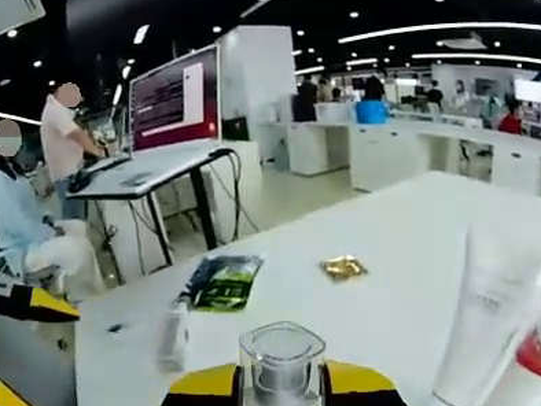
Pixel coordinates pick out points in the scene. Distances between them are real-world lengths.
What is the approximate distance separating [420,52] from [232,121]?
4275 mm

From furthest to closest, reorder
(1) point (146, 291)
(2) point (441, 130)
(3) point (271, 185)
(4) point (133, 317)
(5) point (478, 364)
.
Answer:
(3) point (271, 185) > (2) point (441, 130) > (1) point (146, 291) > (4) point (133, 317) > (5) point (478, 364)

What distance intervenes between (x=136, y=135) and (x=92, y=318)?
1.799 feet

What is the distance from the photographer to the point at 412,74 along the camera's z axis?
17.178ft

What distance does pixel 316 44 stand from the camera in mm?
5269

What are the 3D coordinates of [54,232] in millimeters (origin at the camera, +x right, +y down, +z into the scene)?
(-1248, 124, 1330)

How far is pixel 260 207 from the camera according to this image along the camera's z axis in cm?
228.8

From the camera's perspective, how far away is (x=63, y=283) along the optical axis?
1374 mm

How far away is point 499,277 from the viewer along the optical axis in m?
0.131

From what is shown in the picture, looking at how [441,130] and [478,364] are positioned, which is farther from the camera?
[441,130]

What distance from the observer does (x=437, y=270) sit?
404mm

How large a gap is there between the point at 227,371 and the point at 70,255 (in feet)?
5.464

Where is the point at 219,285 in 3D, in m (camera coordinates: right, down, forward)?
(-0.084, 0.132, 0.449)

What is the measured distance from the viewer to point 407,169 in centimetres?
257.6

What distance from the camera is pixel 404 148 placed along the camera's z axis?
2.524 m

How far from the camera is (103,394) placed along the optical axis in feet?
0.813

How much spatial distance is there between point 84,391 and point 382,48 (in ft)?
22.090

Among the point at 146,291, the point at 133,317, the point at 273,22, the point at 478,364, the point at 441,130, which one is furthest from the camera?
the point at 273,22

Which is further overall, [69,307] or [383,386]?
[69,307]

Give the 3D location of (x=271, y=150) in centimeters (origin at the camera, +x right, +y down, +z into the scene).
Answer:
(0.8, -86.1, 467.2)

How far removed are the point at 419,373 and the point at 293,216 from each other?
2.467m

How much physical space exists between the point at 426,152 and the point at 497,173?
3.038 feet

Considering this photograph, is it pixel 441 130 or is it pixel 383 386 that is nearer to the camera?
pixel 383 386
